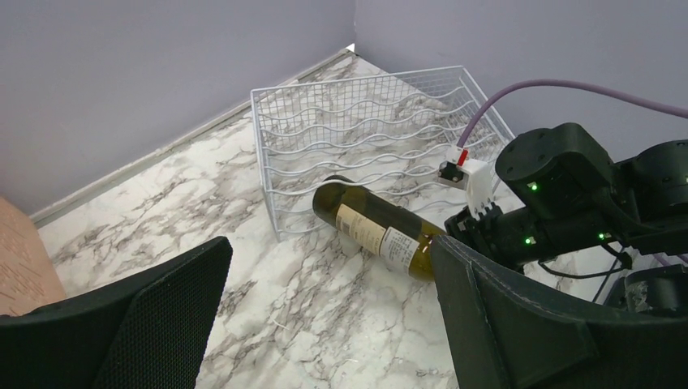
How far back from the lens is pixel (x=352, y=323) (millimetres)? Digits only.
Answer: 490
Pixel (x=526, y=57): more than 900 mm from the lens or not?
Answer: no
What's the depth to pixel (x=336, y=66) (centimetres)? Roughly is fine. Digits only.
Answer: 87
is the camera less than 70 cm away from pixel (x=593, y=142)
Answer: yes
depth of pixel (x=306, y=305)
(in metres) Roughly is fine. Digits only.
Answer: 0.50
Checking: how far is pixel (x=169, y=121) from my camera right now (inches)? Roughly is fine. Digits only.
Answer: 26
